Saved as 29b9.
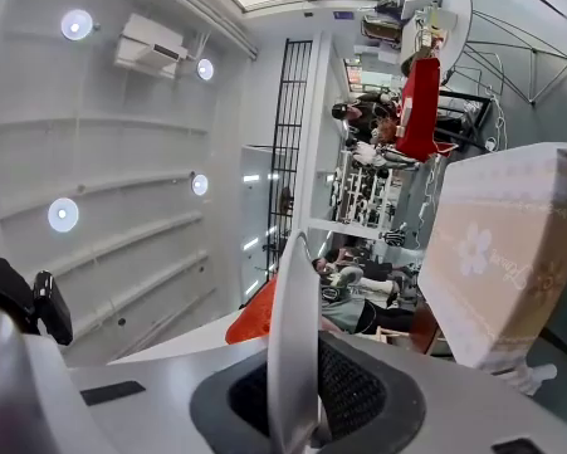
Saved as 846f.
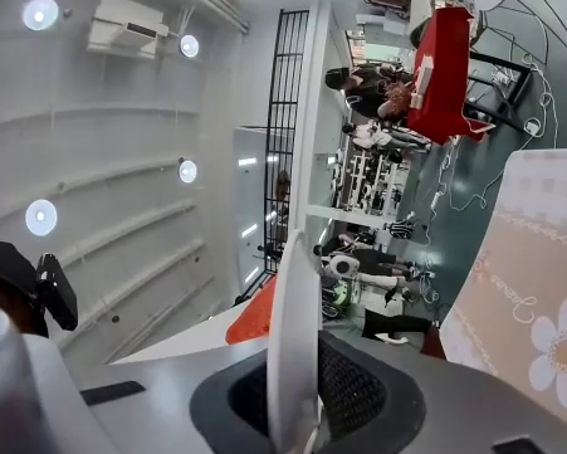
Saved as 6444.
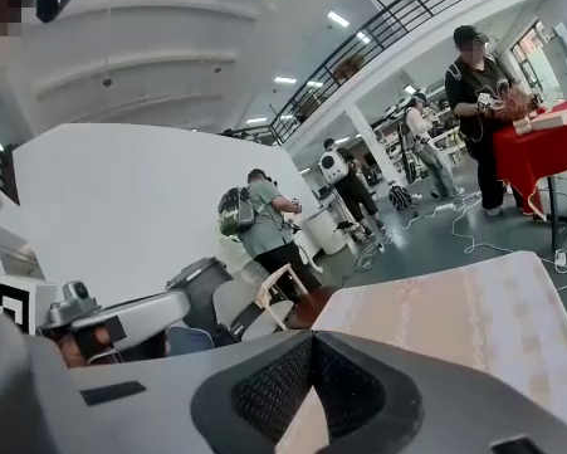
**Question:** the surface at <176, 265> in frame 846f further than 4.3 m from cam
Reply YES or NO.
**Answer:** YES

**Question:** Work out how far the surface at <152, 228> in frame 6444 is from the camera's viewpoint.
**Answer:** 1.95 m

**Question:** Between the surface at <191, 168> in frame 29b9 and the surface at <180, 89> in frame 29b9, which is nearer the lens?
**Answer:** The surface at <180, 89> in frame 29b9

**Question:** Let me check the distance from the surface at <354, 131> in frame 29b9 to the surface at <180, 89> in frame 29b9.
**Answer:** 4.76 m

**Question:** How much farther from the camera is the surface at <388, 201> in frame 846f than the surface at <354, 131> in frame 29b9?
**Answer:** 2.28 m

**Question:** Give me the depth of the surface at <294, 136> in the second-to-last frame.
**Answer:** 4.04 m

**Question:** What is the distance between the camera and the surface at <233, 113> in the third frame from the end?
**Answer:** 5.12 m

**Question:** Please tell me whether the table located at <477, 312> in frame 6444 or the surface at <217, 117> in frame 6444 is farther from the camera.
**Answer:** The surface at <217, 117> in frame 6444

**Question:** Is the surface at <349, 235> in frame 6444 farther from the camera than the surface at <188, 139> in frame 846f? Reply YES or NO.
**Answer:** NO

